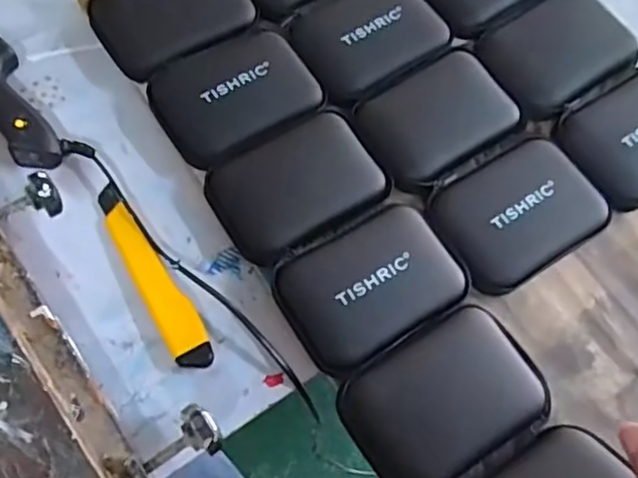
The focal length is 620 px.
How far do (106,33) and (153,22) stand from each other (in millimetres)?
42

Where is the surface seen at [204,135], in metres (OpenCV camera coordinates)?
(-0.093, -0.081, 0.488)

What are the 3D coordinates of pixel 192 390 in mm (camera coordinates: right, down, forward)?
(-93, 111, 439)

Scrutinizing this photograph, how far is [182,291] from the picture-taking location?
46.1 centimetres

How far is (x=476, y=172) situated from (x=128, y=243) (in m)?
0.285

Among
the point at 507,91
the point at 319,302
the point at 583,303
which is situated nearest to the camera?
the point at 319,302

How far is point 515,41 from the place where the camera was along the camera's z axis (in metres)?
0.571

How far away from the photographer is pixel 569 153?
53.9cm

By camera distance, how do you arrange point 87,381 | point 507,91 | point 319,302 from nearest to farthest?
point 87,381 < point 319,302 < point 507,91

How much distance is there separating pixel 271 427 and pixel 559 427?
2.268ft

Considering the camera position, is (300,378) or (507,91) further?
(507,91)

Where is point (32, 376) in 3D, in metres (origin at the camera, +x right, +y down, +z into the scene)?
(-0.175, 0.084, 0.358)

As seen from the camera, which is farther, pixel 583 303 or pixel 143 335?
pixel 583 303

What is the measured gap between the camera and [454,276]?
0.472 m

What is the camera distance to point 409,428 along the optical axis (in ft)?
1.390

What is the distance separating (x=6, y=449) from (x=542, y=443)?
34.8cm

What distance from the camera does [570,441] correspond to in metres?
0.434

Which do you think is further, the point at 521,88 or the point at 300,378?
the point at 521,88

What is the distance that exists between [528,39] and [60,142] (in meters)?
0.413

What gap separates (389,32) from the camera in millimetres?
557

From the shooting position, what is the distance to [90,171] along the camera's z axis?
495 mm

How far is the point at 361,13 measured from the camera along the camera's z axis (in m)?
0.561

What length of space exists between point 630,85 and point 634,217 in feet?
0.394
